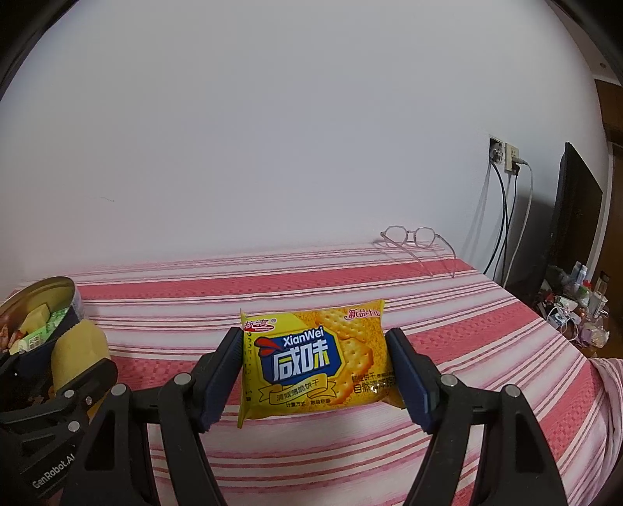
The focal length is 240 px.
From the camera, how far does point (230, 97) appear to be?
320 millimetres

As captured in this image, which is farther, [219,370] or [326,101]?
[326,101]

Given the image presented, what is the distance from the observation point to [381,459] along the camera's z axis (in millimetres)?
123

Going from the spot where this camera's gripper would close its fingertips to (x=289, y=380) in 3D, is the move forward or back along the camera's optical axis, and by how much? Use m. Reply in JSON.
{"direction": "back", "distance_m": 0.033}

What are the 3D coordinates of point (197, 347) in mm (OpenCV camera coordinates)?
(-121, 85, 223)

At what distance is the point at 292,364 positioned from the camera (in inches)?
3.95

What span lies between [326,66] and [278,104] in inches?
4.85

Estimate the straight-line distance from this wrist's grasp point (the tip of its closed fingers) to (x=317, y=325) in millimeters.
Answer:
18

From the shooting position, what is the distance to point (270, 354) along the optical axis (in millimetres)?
103

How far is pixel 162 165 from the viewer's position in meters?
0.34

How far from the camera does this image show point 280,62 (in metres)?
0.31

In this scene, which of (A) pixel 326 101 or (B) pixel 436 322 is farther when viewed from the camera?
(A) pixel 326 101

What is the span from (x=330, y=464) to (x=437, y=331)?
0.20m

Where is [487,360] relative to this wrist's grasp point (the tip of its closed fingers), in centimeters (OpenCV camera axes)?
(19.3, 6.7, 6.7)

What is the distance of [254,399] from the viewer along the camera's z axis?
91mm

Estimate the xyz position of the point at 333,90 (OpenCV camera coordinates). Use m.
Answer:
(0.042, -0.327, 0.353)

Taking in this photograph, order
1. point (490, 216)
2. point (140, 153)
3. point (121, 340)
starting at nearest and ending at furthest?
point (121, 340)
point (140, 153)
point (490, 216)

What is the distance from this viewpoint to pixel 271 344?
10.7 centimetres

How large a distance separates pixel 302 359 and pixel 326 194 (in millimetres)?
389

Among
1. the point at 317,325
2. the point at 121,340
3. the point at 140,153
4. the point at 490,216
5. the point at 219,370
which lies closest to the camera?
the point at 219,370

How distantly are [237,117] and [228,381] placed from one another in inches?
16.06

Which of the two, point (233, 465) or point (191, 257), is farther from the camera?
point (191, 257)

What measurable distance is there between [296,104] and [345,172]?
0.16 metres

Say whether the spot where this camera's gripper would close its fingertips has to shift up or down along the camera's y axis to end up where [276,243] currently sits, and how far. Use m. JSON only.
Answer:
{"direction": "up", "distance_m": 0.083}

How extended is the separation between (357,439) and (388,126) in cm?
50.7

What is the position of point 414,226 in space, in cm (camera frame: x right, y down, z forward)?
(24.5, -9.7, 52.5)

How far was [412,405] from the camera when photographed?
7.4 cm
